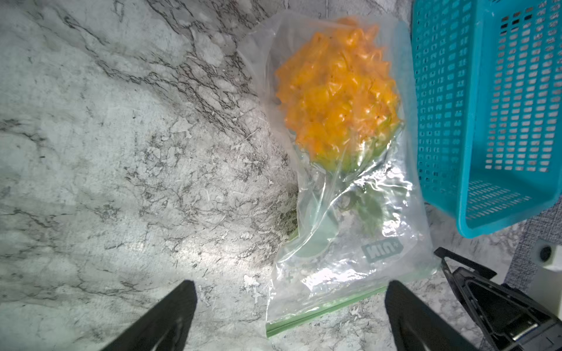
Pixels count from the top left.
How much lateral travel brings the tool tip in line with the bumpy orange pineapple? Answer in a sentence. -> Taken left-right from the claw, the bumpy orange pineapple is located 1.7 inches to the right.
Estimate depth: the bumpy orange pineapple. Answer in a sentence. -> In camera coordinates, the bumpy orange pineapple has a depth of 6.4 inches.
